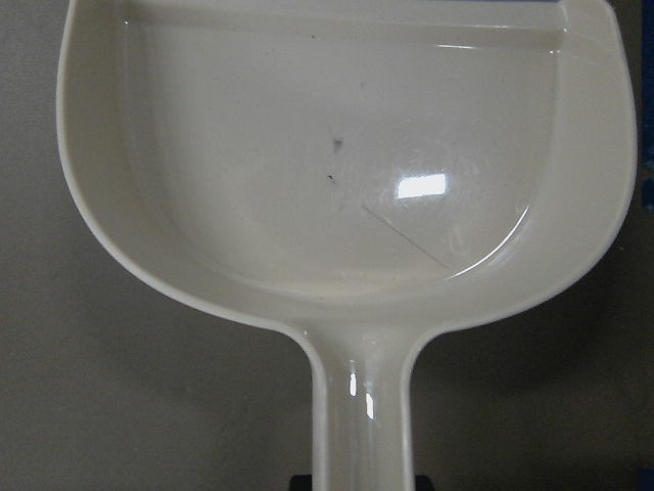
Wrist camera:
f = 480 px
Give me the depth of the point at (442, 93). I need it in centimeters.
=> 23.7
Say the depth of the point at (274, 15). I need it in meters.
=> 0.235
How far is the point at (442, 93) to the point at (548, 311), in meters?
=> 0.133
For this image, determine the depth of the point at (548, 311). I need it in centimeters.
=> 26.5
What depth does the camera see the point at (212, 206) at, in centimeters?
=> 22.6
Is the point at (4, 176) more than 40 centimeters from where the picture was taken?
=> nope
